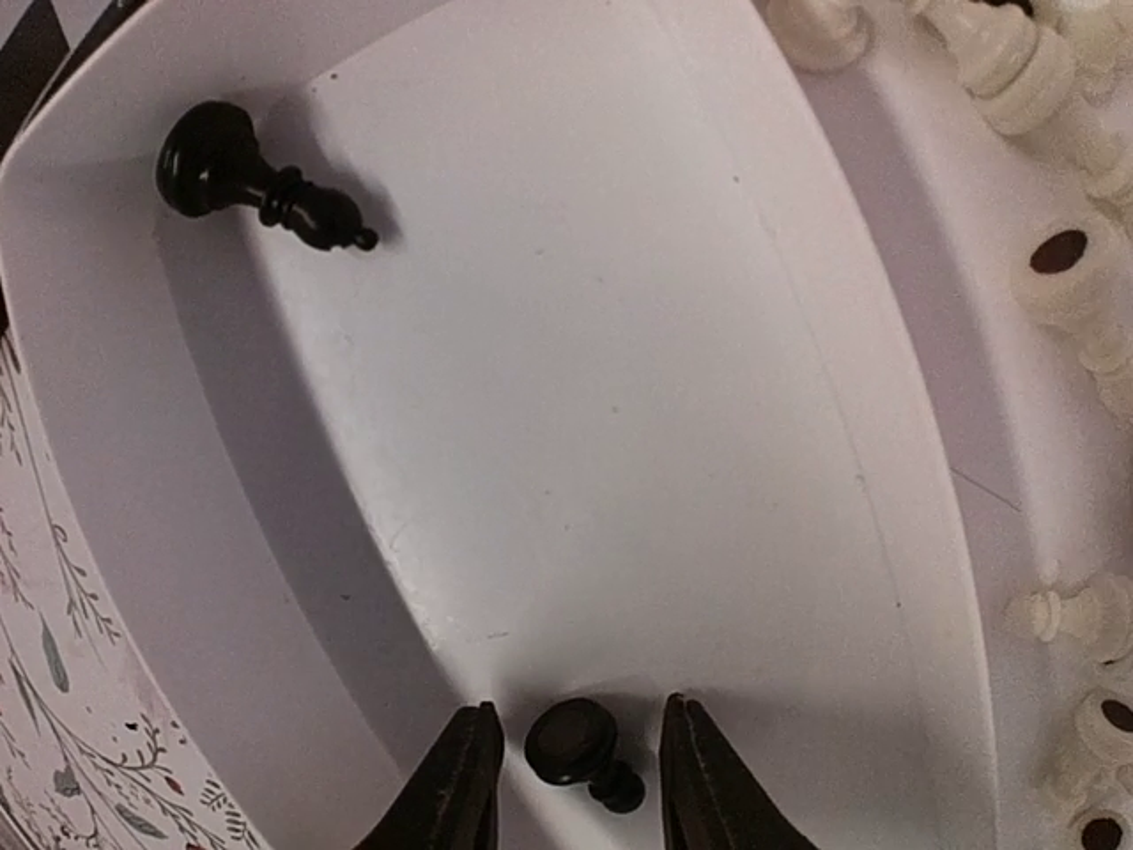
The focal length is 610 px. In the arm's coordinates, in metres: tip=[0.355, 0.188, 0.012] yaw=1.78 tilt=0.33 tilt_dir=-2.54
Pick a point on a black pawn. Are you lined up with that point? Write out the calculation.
Black pawn: pixel (572, 742)
Spot straight below the gripper: (577, 729)
Gap right in the picture ~ -0.001 m
Gap up in the picture ~ 0.002 m
Picture right, in the arm's axes = (cos(yaw), sin(yaw)) = (cos(1.78), sin(1.78)) = (-0.208, 0.978)
Picture up, in the arm's axes = (-sin(yaw), cos(yaw)) = (-0.978, -0.208)
Move = gap right * picture right + gap up * picture up = -0.001 * (-0.208, 0.978) + 0.002 * (-0.978, -0.208) = (-0.002, -0.001) m
New position = tip + move = (0.355, 0.188) + (-0.002, -0.001) = (0.353, 0.187) m
Distance to move = sqrt((-0.002)**2 + (-0.001)**2) = 0.002 m
Lined up (within 0.02 m)? 0.002 < 0.02, so yes
